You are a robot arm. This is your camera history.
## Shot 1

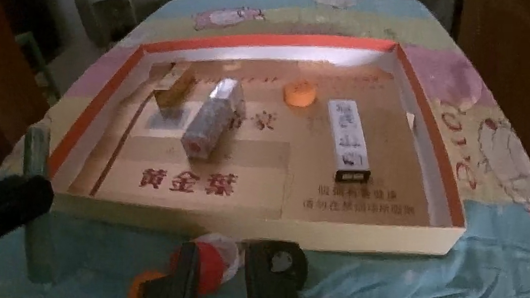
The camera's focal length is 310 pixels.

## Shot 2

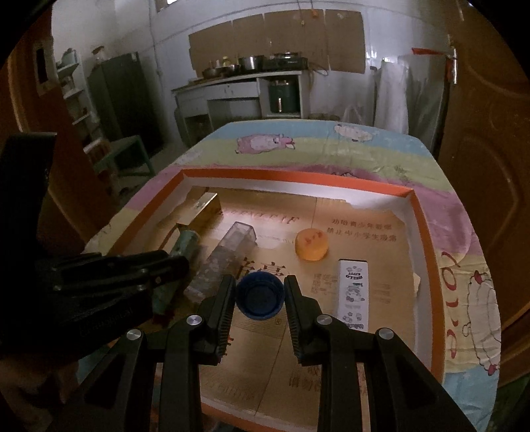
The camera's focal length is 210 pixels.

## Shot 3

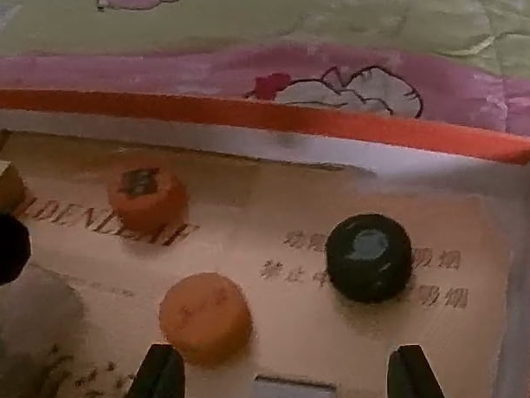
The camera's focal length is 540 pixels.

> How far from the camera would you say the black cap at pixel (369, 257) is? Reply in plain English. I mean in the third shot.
Roughly 17.6 cm from the viewpoint.
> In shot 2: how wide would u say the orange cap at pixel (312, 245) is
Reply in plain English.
About 2.9 cm, judging by the image.
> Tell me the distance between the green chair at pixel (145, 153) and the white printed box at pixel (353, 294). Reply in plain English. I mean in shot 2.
That's roughly 170.0 cm.
